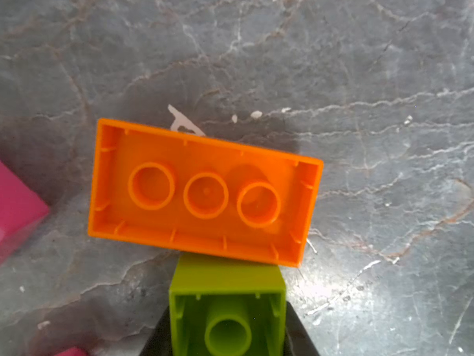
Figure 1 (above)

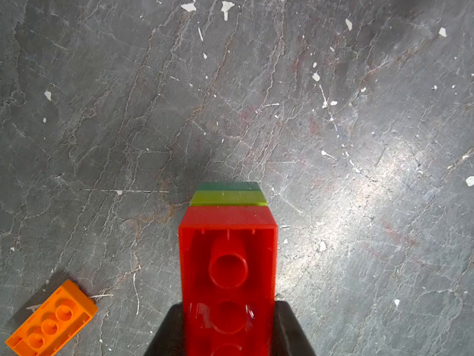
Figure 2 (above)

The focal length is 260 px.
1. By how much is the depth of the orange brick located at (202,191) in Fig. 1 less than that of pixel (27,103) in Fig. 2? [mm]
97 mm
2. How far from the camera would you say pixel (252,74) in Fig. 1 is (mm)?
about 84 mm
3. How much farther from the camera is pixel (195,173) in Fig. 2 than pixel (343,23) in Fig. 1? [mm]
102 mm
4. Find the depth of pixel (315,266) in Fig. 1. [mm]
about 98 mm
